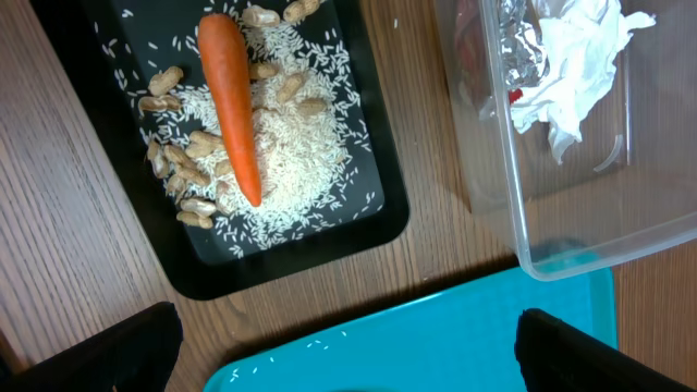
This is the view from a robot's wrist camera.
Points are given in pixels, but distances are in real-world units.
measured distance the spot at pixel x=461, y=66 to the spot at pixel x=271, y=31: 5.7 in
deeper of the spot at pixel x=211, y=17 and the spot at pixel x=505, y=285: the spot at pixel x=505, y=285
range to the spot at pixel x=271, y=31: 10.1 in
the spot at pixel x=109, y=52 camera depth: 9.7 in
lens-to-spot at pixel x=131, y=60 distance: 9.8 in
